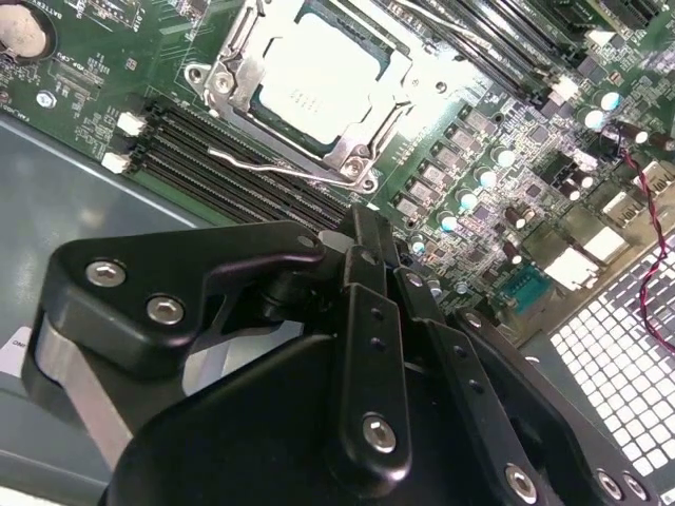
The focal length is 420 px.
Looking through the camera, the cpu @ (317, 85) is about 7.1 inches away.
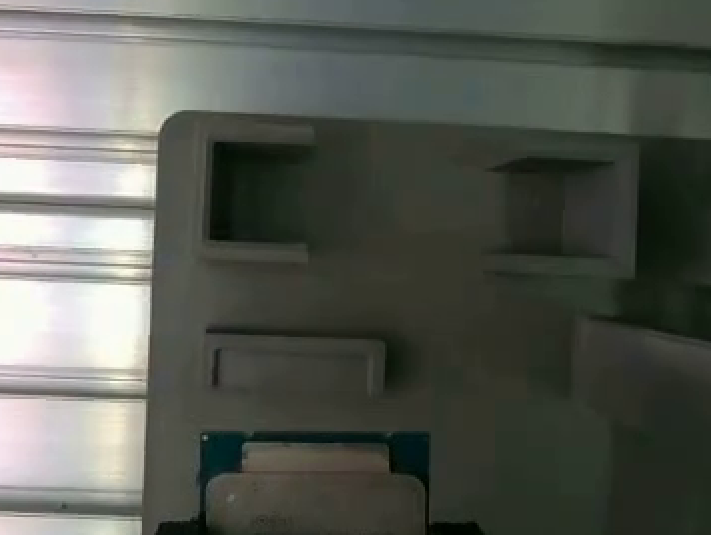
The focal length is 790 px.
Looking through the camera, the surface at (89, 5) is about 10.0 inches away.
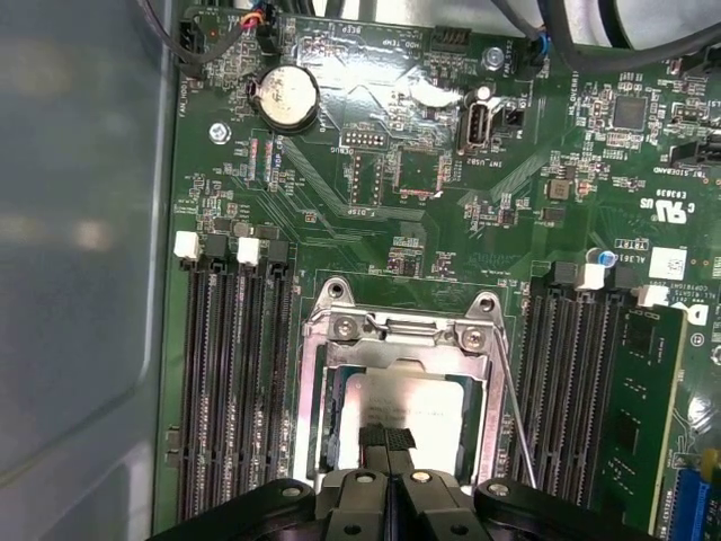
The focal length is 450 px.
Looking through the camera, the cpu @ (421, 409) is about 6.4 inches away.
